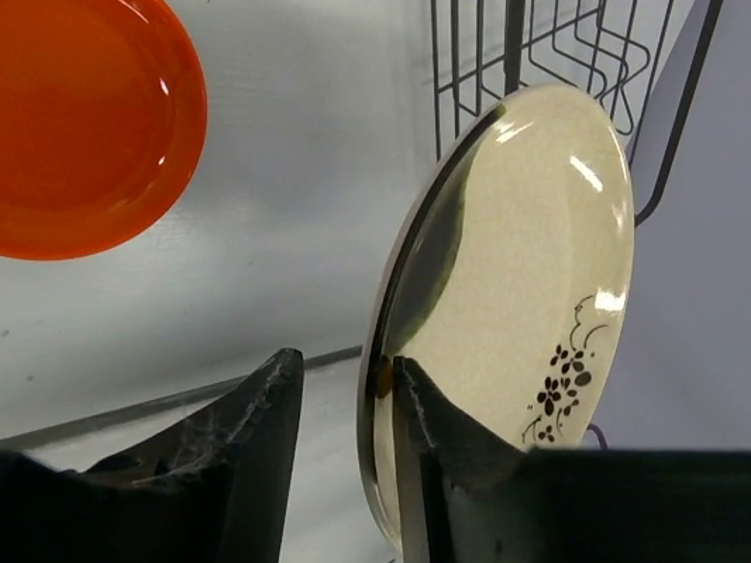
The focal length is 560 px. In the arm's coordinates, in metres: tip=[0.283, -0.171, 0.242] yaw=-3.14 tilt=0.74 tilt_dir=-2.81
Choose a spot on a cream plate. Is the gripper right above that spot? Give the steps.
Cream plate: pixel (505, 286)
Where the gripper would land: (76, 133)
Offset right in the picture ≈ 0.065 m
Offset up in the picture ≈ -0.003 m
Picture right, in the arm's axes = (cos(yaw), sin(yaw)) = (cos(-3.14), sin(-3.14)) = (-1.000, -0.002)
Picture up, in the arm's axes = (-sin(yaw), cos(yaw)) = (0.002, -1.000)
Move = offset right × picture right + offset up × picture up = 0.065 × (-1.000, -0.002) + (-0.003) × (0.002, -1.000) = (-0.065, 0.003) m
New position = tip + move = (0.283, -0.171) + (-0.065, 0.003) = (0.218, -0.168) m
Distance to move = √((-0.065)² + 0.003²) = 0.065 m
Lined up (within 0.02 m)? 0.065 ≥ 0.02, so no
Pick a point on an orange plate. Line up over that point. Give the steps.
Orange plate: pixel (61, 92)
Where the gripper would land: (76, 133)
Offset right in the picture ≈ -0.001 m
Offset up in the picture ≈ 0.021 m
Picture right, in the arm's axes = (cos(yaw), sin(yaw)) = (cos(-3.14), sin(-3.14)) = (-1.000, -0.002)
Picture up, in the arm's axes = (-sin(yaw), cos(yaw)) = (0.002, -1.000)
Move = offset right × picture right + offset up × picture up = -0.001 × (-1.000, -0.002) + 0.021 × (0.002, -1.000) = (0.001, -0.021) m
New position = tip + move = (0.283, -0.171) + (0.001, -0.021) = (0.284, -0.192) m
Distance to move = √(0.001² + (-0.021)²) = 0.021 m
Lined up before the move (within 0.02 m)? 0.021 ≥ 0.02, so no
